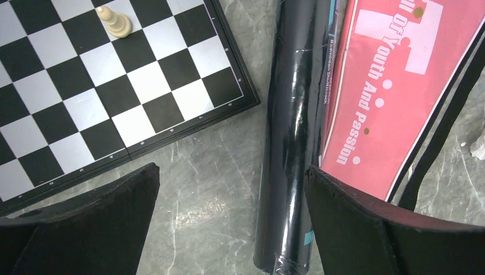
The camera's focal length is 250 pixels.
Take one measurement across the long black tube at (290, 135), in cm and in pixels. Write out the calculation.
Physical span: about 5.8 cm
Opposite edges: (266, 132), (321, 139)
Span in the image = sqrt((321 - 266)^2 + (139 - 132)^2) = 55 px
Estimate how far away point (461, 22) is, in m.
0.30
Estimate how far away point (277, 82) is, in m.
0.25
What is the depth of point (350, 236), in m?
0.09
